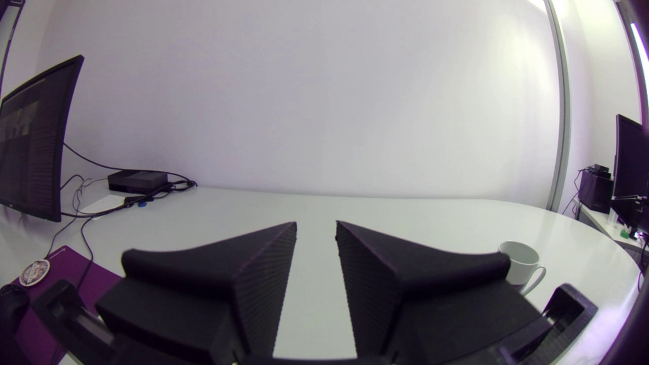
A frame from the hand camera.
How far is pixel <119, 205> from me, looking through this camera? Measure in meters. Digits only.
0.511
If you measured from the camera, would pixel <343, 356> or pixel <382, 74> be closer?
pixel <343, 356>
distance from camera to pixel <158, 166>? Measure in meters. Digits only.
0.783
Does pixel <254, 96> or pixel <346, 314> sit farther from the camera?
pixel <254, 96>
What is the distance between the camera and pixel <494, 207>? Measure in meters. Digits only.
0.702
